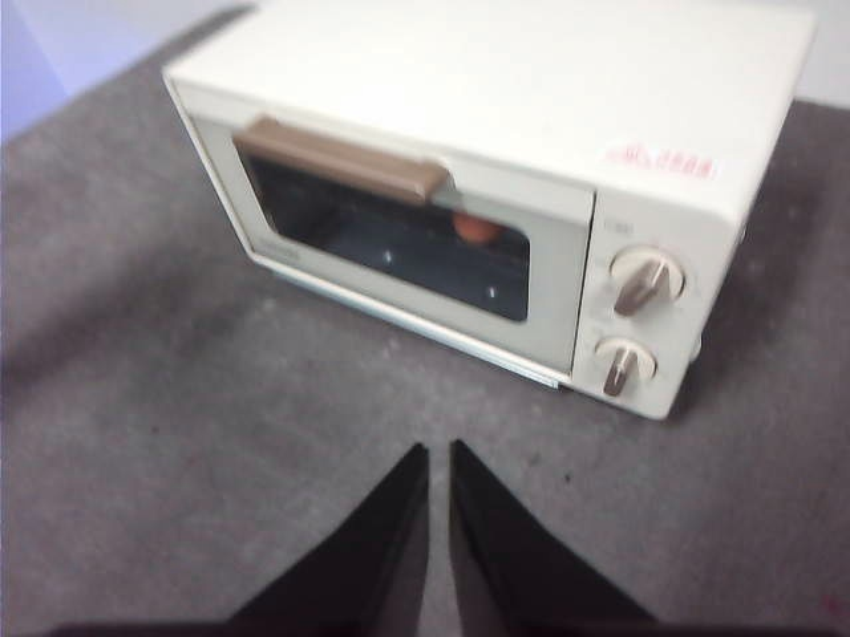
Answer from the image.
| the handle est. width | 2.3 centimeters |
